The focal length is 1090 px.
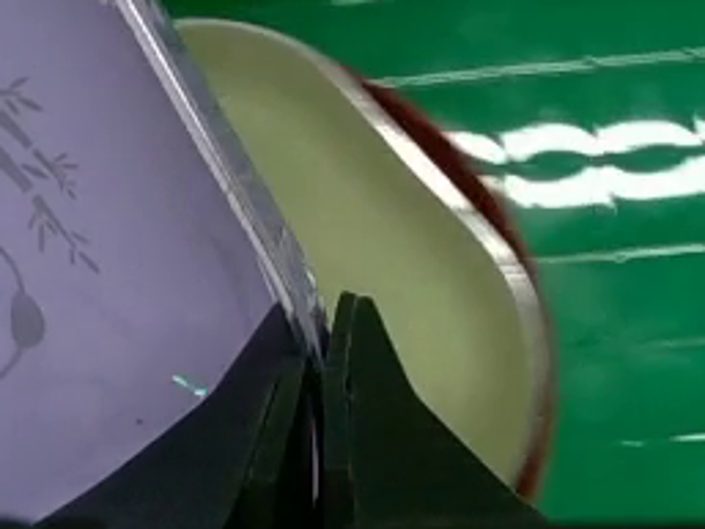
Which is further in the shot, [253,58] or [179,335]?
[253,58]

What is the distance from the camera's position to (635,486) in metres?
0.292

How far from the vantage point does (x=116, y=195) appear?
6.35 inches

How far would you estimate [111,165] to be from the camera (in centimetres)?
16.1

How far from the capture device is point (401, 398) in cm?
10.5

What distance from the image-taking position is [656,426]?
29.2cm

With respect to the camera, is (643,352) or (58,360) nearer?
(58,360)

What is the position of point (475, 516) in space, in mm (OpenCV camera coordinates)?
(9, 18, 78)

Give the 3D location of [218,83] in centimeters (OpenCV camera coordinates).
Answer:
(-3.2, -4.4, 25.8)

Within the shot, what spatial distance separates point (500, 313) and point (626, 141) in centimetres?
7.9

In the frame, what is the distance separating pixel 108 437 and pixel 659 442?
173 mm

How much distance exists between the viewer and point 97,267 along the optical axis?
164mm

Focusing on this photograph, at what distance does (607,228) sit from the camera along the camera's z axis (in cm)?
29.6

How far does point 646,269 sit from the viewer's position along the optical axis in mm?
294

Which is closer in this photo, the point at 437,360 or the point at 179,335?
the point at 179,335

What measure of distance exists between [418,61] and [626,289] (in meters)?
0.085

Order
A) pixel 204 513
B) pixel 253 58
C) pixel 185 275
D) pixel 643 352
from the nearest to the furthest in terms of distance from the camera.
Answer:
pixel 204 513 < pixel 185 275 < pixel 253 58 < pixel 643 352

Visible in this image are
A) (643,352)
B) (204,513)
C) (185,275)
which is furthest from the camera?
(643,352)

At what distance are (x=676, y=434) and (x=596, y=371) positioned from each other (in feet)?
0.087

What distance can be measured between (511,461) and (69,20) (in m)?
0.141

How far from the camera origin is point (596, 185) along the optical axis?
297 mm

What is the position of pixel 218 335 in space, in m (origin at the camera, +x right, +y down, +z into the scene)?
(-0.019, 0.010, 0.160)

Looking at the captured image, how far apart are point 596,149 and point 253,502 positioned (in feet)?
0.766
